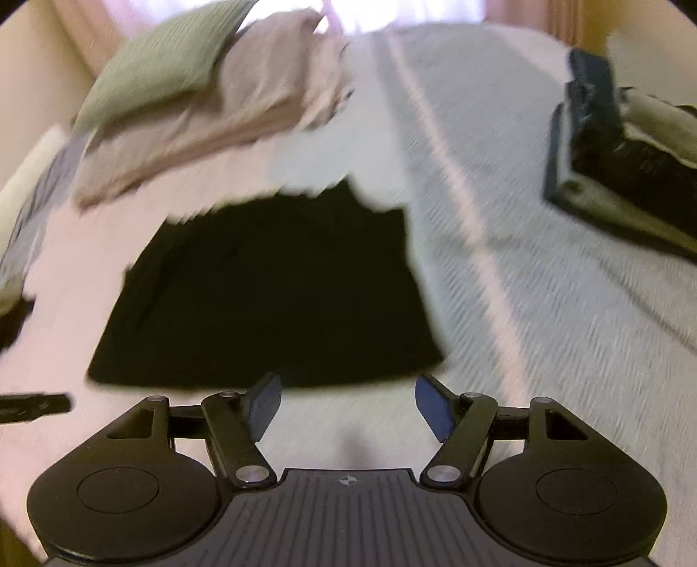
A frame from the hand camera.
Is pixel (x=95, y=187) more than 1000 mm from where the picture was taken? no
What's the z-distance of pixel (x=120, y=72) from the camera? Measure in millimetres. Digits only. 448
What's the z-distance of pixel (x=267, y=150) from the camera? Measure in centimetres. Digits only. 51.3
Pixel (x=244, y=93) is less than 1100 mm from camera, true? yes
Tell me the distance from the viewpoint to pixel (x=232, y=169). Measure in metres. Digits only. 0.514
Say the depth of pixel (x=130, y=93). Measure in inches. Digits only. 18.1
